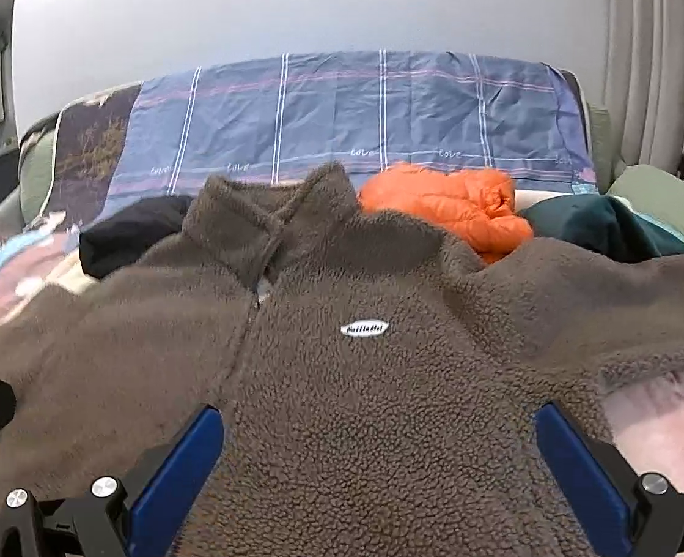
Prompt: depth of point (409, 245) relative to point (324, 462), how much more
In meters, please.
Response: 0.191

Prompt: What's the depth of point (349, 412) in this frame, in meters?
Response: 0.262

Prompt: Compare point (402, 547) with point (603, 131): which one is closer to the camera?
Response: point (402, 547)

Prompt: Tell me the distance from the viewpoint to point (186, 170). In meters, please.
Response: 1.069

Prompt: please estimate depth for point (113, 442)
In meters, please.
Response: 0.240

